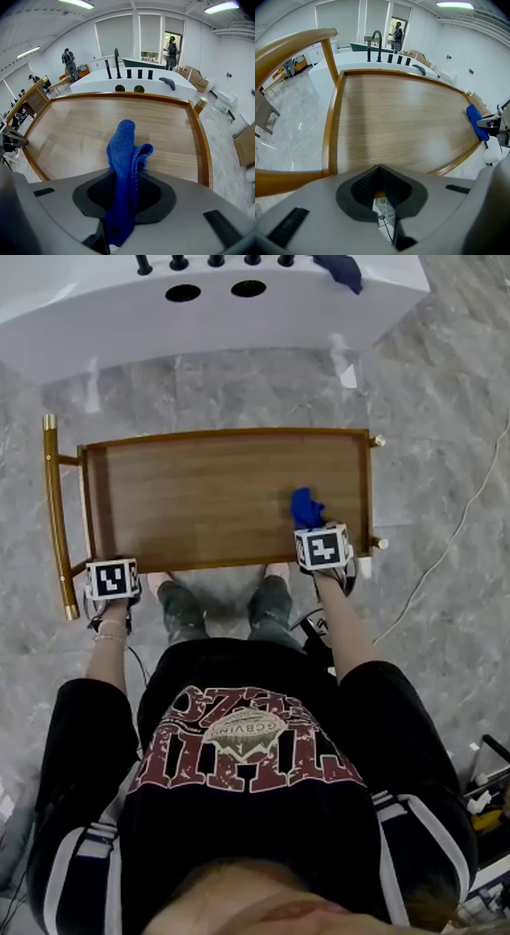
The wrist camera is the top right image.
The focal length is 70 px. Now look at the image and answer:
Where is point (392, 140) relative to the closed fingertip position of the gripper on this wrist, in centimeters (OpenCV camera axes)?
(1.6, -3.2, 2.2)

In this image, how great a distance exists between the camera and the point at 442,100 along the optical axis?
0.216m

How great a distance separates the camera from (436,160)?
0.128 m

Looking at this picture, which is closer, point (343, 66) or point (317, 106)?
point (343, 66)

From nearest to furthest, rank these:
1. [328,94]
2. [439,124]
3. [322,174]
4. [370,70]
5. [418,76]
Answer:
1. [322,174]
2. [439,124]
3. [370,70]
4. [418,76]
5. [328,94]

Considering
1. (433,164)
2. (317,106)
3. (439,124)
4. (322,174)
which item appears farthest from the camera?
(317,106)

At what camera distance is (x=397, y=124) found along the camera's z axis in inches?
5.78

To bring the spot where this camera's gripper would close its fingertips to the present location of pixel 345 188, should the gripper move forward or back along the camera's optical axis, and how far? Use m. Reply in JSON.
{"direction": "back", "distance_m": 0.059}

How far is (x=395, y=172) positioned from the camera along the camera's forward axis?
0.276 ft

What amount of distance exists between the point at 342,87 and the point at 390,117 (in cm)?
14.5

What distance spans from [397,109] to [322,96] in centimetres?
94.8

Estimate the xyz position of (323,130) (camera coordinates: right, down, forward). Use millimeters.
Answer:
(-717, 32, 769)

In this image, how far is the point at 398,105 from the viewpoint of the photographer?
168 millimetres

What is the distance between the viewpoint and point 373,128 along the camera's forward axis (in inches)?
5.30

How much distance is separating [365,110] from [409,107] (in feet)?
0.333

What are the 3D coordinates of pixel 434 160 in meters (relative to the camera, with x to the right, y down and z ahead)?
(0.103, 0.066, 0.127)

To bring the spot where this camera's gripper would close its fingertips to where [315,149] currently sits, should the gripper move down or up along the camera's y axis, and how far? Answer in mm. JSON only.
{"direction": "down", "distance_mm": 197}

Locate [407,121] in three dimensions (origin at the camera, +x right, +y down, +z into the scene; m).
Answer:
(0.051, -0.012, 0.153)

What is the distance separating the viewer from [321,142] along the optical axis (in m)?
0.704

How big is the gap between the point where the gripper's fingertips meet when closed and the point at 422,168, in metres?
0.072

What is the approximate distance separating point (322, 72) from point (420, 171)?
915 mm

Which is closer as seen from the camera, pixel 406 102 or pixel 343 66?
pixel 406 102

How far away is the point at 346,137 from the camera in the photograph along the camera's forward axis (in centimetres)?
12.0

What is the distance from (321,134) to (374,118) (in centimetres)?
94.1

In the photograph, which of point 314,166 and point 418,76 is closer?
point 418,76

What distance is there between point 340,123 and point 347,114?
0.023 meters

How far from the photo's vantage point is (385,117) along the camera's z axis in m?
0.149
